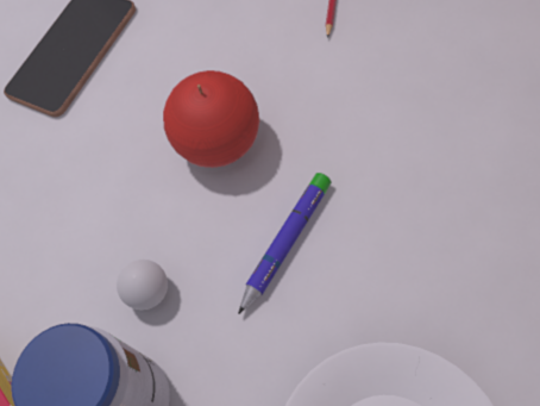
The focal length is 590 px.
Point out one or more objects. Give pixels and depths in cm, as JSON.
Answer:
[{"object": "ball", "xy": [142, 285], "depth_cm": 44.9}, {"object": "marker", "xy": [284, 239], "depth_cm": 47.5}, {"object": "phone", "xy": [69, 51], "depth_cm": 59.6}]

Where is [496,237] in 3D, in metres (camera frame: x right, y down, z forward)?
(0.179, 0.027, 0.471)

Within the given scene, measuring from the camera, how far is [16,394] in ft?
1.12

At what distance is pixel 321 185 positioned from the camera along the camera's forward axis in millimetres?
492

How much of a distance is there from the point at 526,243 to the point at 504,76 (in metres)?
0.16

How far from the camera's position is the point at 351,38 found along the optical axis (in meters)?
0.57

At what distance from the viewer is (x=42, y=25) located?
2.057 ft

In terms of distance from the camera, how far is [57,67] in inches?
23.20

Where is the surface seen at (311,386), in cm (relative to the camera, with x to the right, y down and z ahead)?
(2.9, 13.1, 42.4)

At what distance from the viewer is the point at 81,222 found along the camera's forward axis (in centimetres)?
52.2

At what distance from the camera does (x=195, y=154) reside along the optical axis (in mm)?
482

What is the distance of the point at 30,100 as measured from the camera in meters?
0.58

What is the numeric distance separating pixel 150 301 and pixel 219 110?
0.519ft
